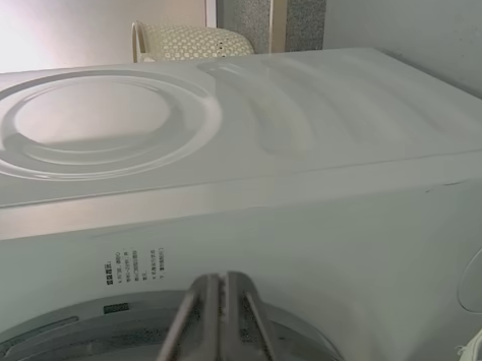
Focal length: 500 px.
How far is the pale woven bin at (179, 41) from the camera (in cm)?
103.5
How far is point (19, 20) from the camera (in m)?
1.16
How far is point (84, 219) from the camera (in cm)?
38.4
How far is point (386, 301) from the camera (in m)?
0.49
